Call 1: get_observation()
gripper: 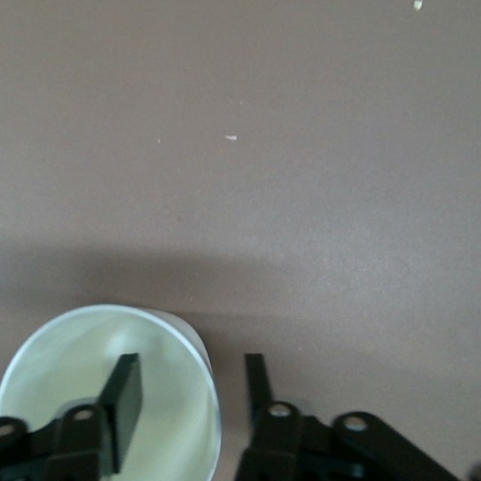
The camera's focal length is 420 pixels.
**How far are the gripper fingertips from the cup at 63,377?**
Looks like 5.5cm.

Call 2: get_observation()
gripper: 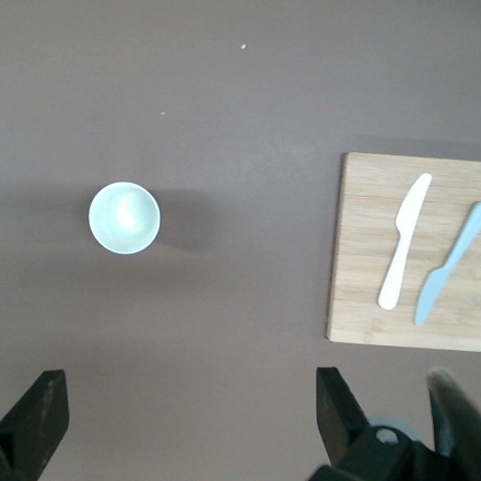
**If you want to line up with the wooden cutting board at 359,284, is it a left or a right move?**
Right!

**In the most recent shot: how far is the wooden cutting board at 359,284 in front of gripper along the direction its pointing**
The wooden cutting board at 359,284: 35.4cm.

